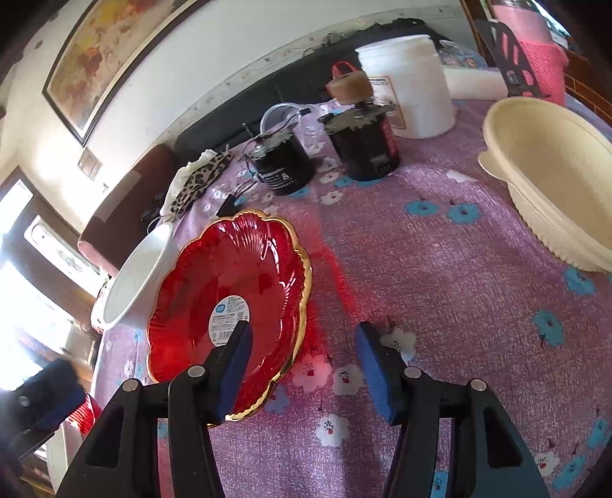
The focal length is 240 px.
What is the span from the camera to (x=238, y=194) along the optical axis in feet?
1.017

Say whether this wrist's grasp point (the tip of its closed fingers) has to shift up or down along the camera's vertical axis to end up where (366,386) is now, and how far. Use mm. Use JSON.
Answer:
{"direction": "down", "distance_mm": 24}

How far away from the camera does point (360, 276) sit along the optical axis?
0.140 meters

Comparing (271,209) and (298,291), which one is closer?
(298,291)

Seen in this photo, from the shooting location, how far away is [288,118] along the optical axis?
0.225m

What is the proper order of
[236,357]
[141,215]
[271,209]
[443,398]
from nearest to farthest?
[443,398]
[236,357]
[271,209]
[141,215]

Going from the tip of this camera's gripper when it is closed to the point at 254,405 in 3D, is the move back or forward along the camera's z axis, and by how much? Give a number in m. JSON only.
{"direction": "back", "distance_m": 0.028}

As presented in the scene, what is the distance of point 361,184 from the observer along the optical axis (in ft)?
0.646

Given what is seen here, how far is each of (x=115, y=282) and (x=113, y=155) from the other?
209.0cm

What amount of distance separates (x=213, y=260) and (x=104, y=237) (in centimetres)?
121.3

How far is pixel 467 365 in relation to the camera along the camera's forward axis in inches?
3.23

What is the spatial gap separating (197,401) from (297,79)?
1334mm

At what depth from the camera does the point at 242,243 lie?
181 mm

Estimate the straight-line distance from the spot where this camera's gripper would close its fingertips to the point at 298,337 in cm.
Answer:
2.0

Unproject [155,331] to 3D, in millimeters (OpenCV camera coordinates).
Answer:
(-131, 60, 175)

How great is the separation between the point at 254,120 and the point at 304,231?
1242mm

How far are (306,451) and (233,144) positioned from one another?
1448 millimetres

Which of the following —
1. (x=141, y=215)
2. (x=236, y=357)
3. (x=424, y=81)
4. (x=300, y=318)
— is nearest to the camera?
(x=236, y=357)

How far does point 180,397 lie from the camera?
0.059m

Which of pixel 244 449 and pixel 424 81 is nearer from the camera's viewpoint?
pixel 244 449

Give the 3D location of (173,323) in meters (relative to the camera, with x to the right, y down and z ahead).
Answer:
(-0.115, 0.052, 0.182)

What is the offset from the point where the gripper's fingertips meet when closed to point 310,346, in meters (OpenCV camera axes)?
(0.004, 0.011, 0.002)

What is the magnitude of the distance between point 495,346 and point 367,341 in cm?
6.7

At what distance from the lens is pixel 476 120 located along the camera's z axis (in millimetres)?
170

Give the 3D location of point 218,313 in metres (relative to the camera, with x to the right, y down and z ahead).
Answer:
(-0.068, 0.040, 0.180)

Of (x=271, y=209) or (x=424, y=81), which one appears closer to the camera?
(x=424, y=81)

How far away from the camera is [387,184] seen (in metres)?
0.180
